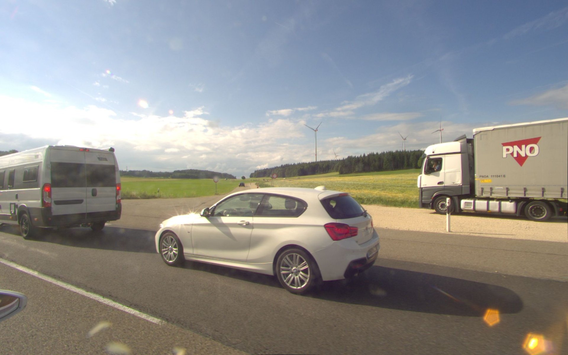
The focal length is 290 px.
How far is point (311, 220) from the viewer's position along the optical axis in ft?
13.2

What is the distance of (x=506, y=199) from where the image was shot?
1345 cm

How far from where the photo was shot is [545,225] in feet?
37.0

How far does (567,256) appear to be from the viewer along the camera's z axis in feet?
19.9

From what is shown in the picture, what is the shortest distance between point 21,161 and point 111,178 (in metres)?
2.44

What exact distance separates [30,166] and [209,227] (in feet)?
21.9

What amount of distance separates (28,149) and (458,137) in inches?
683

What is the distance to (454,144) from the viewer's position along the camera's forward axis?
14644 mm

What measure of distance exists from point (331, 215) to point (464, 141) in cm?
1346

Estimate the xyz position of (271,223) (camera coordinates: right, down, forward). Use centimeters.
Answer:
(-19, 58, 425)

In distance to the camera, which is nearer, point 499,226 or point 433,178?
point 499,226

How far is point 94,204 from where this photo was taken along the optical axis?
8614 millimetres

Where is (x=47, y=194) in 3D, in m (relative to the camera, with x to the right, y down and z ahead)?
(-6.24, 0.29, 7.66)

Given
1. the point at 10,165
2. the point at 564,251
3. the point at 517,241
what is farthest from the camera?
the point at 10,165

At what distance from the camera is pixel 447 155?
14.9 meters

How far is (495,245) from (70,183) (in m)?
11.4

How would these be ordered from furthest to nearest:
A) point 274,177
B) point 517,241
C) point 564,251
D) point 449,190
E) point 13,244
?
1. point 274,177
2. point 449,190
3. point 517,241
4. point 13,244
5. point 564,251

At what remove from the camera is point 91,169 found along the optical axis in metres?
8.56

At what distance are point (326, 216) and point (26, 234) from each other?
9.67 meters

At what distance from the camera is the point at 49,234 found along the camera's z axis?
886 centimetres

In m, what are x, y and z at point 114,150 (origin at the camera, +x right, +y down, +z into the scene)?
(-5.40, -0.99, 9.22)

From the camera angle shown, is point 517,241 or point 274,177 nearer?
point 517,241

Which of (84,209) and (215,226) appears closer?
(215,226)
